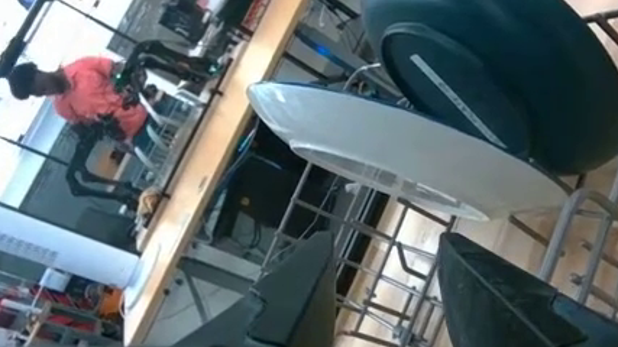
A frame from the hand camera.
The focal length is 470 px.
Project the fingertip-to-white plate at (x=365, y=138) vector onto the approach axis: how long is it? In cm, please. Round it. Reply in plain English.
Approximately 12 cm.
